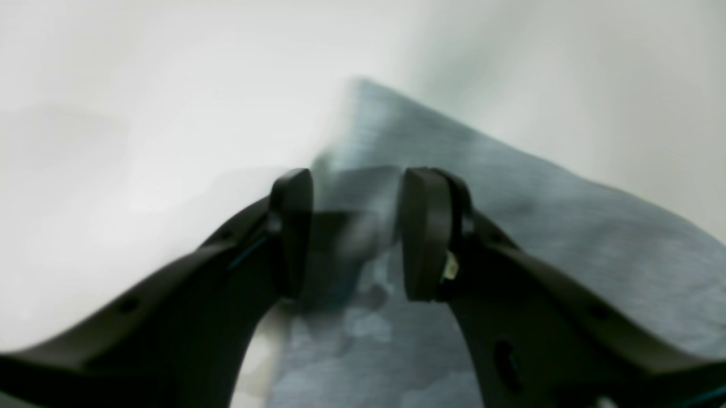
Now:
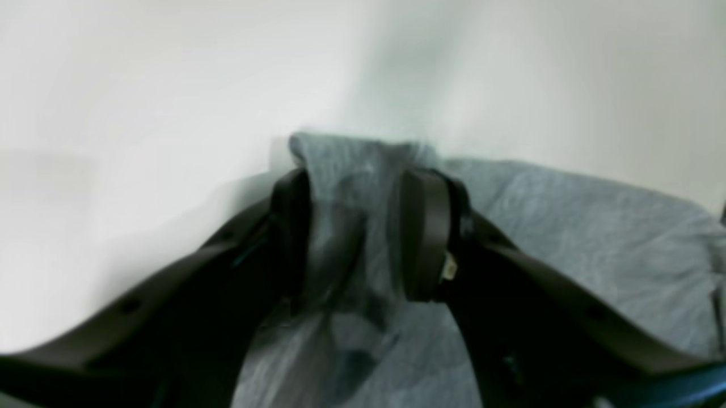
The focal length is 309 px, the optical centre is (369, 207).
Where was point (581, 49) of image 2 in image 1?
[701, 87]
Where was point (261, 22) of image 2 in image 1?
[437, 18]
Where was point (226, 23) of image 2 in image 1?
[411, 15]
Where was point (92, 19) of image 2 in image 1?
out of view
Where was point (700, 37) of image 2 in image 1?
out of view
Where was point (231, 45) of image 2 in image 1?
[410, 33]
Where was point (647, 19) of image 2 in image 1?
out of view
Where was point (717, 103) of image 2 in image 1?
out of view
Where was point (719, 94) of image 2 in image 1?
out of view
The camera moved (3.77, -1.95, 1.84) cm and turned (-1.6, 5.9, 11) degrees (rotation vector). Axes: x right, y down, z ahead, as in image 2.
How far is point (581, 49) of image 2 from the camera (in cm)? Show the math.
Match in image 1: (701, 87)
Lens distortion: too large to triangulate
Depth by eye ≈ 17.1 cm
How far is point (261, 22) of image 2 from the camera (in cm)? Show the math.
Match in image 1: (437, 18)
Lens distortion: small
Without the rotation = (437, 18) rotated by (1.6, -5.9, -11) degrees = (367, 2)
Parallax in x = 367 - 261 = 106 px
Pixels from centre = 367 - 369 = -2 px
Depth = (focal length × move right - pixels from centre × move ahead) / parallax = (309 × 3.77 - (-2) × 1.84) / 106 = (1164.93 - (-3.68)) / 106 = 1168.61 / 106 = 11.0 cm
